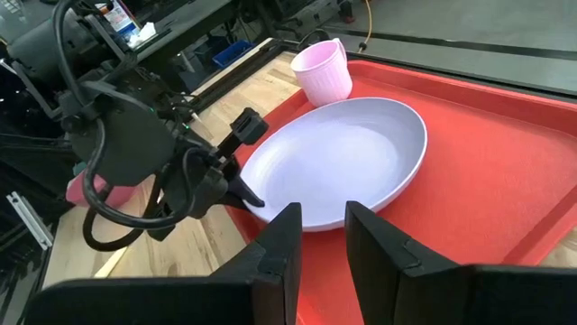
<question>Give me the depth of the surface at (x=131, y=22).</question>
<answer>1169 mm</answer>
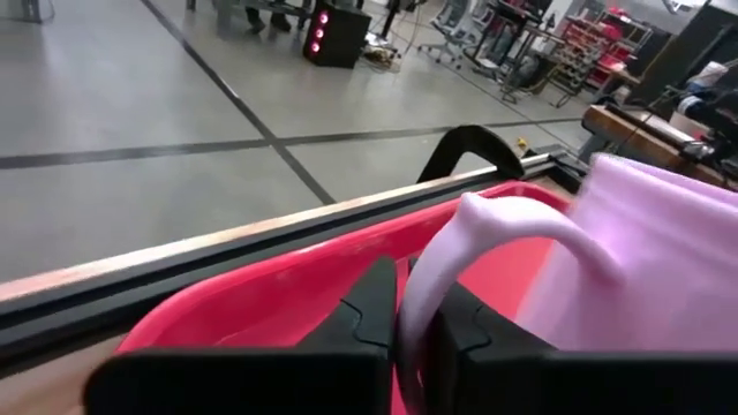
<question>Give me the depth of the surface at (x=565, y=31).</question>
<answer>4853 mm</answer>
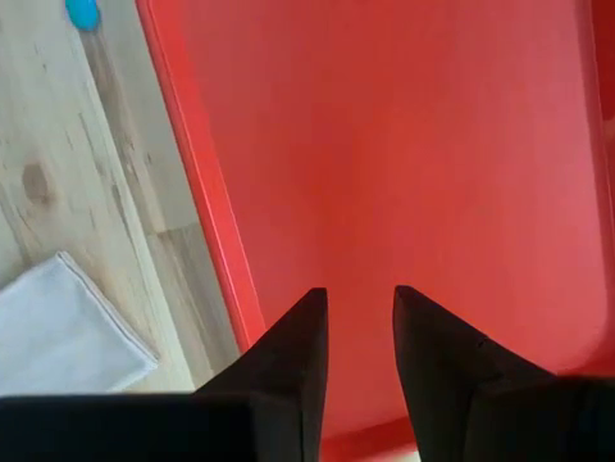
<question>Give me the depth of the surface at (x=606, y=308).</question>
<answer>361 mm</answer>
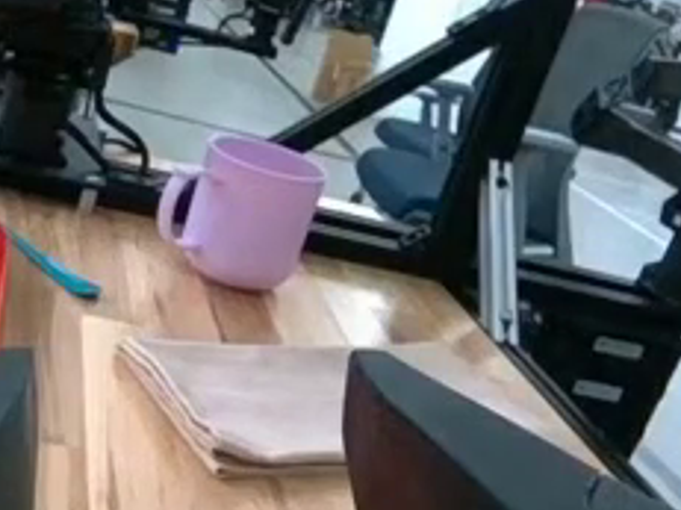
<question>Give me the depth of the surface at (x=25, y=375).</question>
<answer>95 mm</answer>
